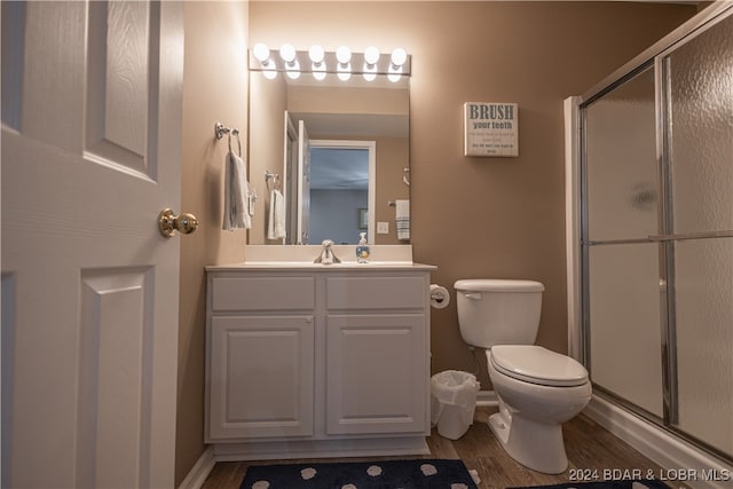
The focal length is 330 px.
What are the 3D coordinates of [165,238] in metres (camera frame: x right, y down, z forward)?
(-0.42, -0.01, 0.69)

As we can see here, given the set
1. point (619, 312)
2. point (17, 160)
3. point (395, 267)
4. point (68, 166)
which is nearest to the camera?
point (17, 160)

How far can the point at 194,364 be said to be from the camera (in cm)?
131

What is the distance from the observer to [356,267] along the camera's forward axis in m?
1.47

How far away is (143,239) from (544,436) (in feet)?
5.29

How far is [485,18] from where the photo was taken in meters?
2.07

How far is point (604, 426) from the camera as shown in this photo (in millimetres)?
1725

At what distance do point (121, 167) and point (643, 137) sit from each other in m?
2.18

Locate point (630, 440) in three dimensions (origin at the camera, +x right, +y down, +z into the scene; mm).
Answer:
(1231, 913, 1560)

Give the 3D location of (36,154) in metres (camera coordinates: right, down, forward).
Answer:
(-0.39, -0.11, 0.40)

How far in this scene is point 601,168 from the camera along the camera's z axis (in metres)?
1.94

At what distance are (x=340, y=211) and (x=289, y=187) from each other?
1.13 feet

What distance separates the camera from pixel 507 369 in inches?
55.3

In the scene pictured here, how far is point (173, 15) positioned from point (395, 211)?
4.77ft

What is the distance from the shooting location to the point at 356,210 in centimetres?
200

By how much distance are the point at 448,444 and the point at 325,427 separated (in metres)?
0.60

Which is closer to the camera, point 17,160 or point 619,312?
point 17,160

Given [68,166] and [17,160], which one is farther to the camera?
[68,166]

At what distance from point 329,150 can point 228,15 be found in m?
0.81

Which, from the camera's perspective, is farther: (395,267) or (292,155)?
(292,155)

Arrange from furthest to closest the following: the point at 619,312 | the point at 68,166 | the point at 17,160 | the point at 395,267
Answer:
the point at 619,312, the point at 395,267, the point at 68,166, the point at 17,160

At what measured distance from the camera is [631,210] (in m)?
1.76

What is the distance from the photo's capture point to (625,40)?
83.6 inches
